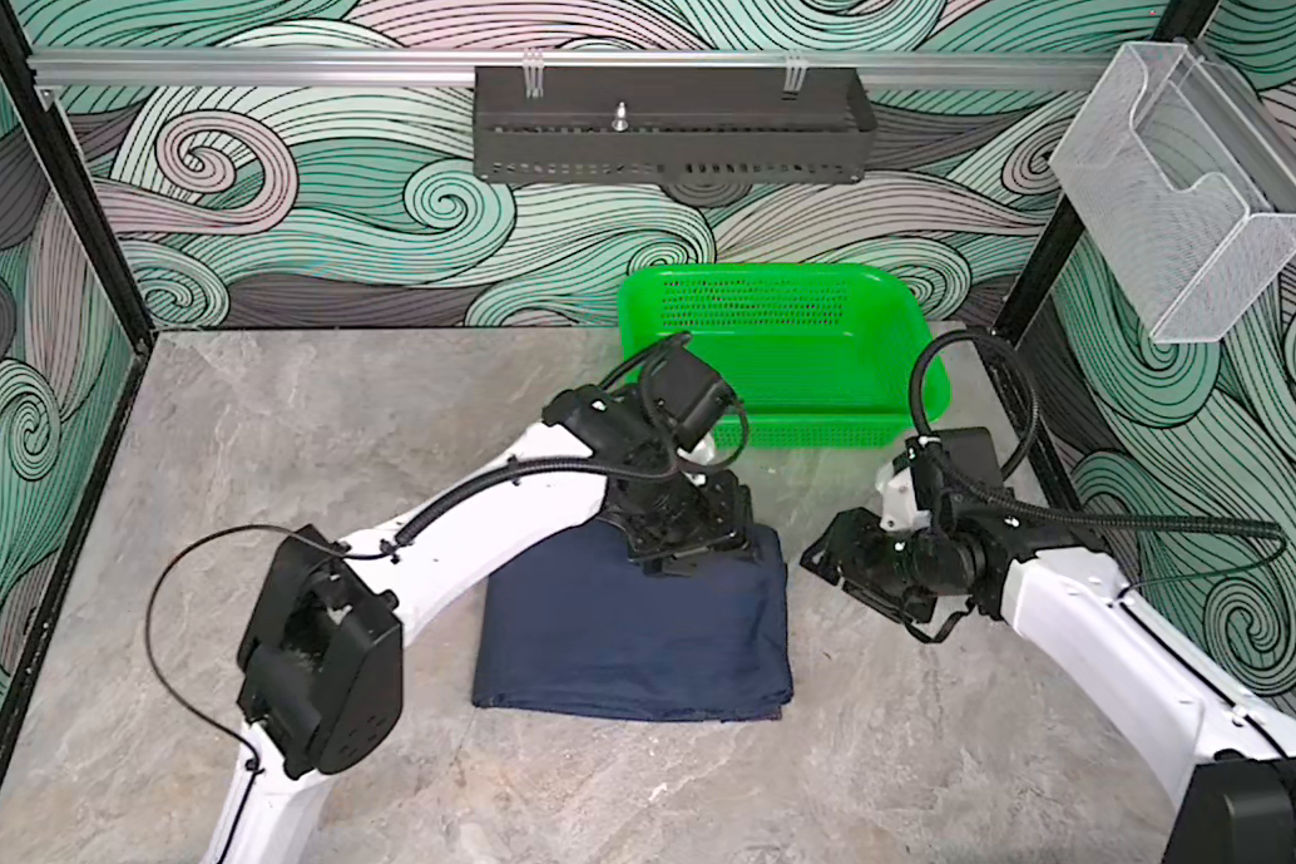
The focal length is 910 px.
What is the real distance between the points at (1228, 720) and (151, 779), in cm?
83.5
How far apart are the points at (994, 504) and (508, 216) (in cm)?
70.5
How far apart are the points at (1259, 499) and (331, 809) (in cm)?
92.3
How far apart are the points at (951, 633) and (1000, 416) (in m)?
0.578
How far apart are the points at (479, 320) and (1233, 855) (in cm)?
101.0
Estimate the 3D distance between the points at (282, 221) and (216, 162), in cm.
10.9
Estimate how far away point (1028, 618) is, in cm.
58.9
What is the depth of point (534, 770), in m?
0.866
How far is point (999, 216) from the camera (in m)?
1.163
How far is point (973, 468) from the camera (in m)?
0.688
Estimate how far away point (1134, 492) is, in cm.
104.1
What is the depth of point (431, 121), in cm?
105.2
